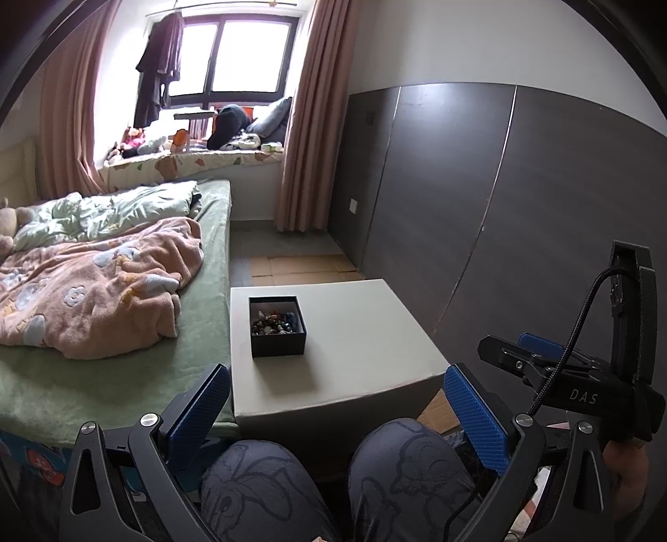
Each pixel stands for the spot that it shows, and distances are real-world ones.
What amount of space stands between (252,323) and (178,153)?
1734mm

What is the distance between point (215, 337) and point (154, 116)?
230.1 cm

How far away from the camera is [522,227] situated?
0.604 m

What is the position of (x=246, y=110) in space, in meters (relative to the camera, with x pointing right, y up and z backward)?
(-0.889, 1.806, -2.008)

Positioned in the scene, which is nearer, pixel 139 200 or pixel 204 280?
pixel 204 280

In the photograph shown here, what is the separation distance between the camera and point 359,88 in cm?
139.7

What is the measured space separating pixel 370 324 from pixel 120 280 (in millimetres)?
579

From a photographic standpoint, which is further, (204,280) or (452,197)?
(452,197)

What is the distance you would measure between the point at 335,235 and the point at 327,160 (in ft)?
1.949

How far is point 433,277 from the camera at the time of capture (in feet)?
3.349

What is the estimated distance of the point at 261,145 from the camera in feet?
5.543

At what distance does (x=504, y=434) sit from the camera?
61 millimetres

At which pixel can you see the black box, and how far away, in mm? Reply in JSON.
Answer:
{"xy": [278, 326], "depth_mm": 496}

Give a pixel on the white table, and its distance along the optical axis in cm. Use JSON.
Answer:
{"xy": [367, 334], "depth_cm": 56.0}

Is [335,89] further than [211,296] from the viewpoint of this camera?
Yes

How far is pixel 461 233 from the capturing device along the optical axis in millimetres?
852

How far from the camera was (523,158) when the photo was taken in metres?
0.546

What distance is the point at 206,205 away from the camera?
1090 millimetres

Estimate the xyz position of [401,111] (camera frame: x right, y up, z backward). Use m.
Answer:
(0.341, 0.916, -1.055)
